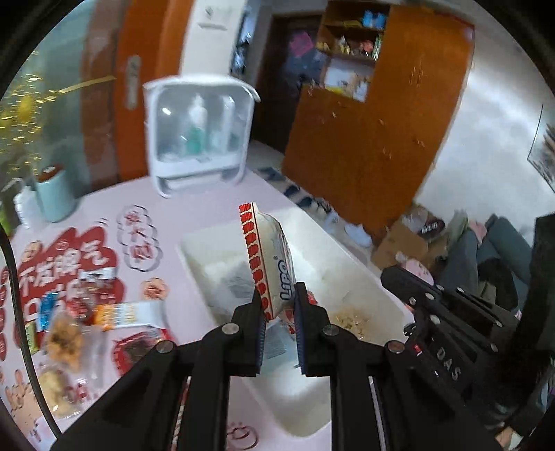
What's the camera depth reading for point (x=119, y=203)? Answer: roughly 0.447m
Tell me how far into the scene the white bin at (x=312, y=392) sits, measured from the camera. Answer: roughly 0.246m
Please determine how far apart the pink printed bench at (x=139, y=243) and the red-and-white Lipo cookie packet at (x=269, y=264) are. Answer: roughly 0.393m
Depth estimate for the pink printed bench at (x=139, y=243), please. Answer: roughly 0.378m
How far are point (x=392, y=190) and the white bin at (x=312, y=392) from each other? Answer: roughly 1.615m
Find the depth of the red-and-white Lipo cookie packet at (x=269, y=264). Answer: roughly 0.102m
